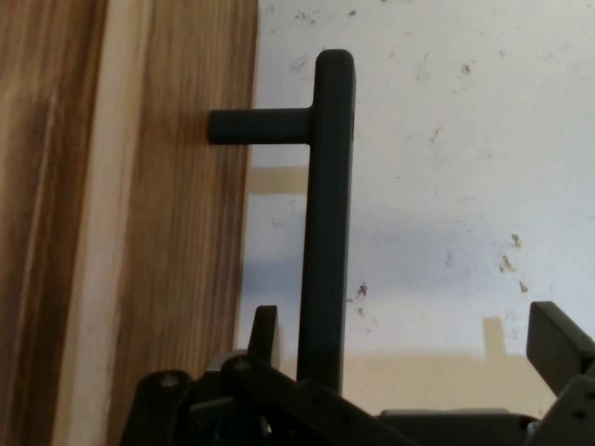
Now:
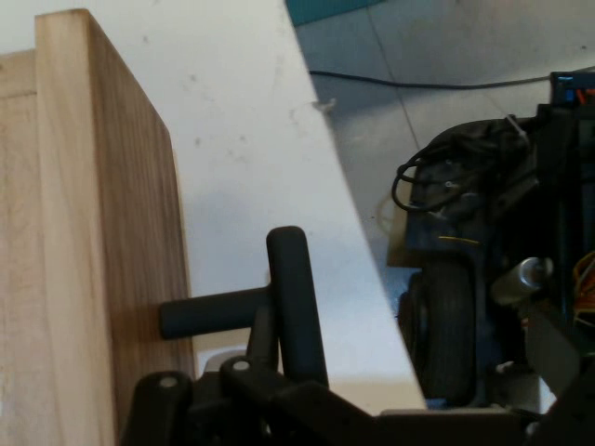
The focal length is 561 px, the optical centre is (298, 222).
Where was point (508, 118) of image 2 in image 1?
out of view
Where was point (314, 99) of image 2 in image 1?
out of view
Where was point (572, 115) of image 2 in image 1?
out of view
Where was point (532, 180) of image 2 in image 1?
out of view
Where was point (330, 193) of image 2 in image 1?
out of view
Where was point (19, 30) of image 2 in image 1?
out of view
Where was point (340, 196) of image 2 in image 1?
out of view
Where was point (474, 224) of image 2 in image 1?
out of view
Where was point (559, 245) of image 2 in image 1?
out of view
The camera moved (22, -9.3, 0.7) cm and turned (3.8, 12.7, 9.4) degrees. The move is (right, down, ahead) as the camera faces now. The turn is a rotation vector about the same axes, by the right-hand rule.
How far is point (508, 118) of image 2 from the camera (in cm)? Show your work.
In image 1: out of view, so can't triangulate
Depth by eye ~ 70.6 cm
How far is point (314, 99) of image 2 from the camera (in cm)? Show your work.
In image 1: out of view, so can't triangulate
Depth by eye ~ 29.3 cm
